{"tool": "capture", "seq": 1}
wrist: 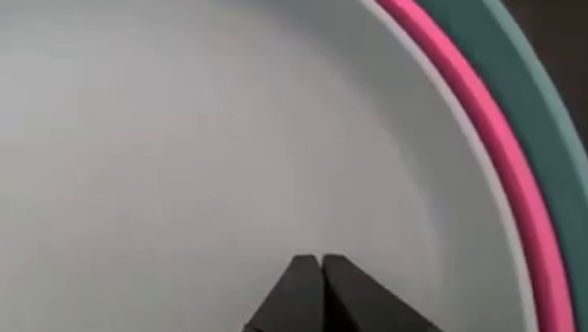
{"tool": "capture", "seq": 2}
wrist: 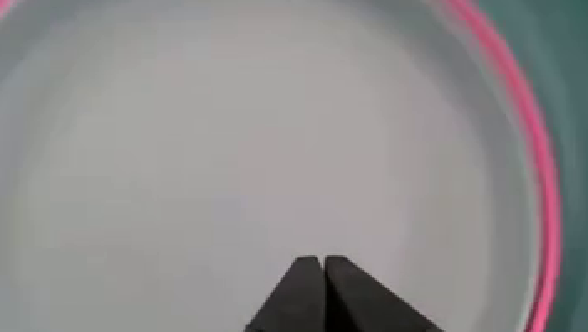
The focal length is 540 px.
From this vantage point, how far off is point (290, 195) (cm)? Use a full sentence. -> In this image, the depth of point (290, 195) is roughly 19.3 centimeters.
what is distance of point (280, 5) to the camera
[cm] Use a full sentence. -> The camera sees point (280, 5) at a depth of 20.0 centimeters.
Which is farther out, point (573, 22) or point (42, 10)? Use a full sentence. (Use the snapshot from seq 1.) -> Comparing point (573, 22) with point (42, 10), the object at greater depth is point (573, 22).
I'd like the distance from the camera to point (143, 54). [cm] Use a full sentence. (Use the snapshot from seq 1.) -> Looking through the camera, point (143, 54) is about 12.5 centimeters away.
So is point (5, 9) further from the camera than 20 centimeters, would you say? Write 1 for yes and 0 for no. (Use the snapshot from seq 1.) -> 0
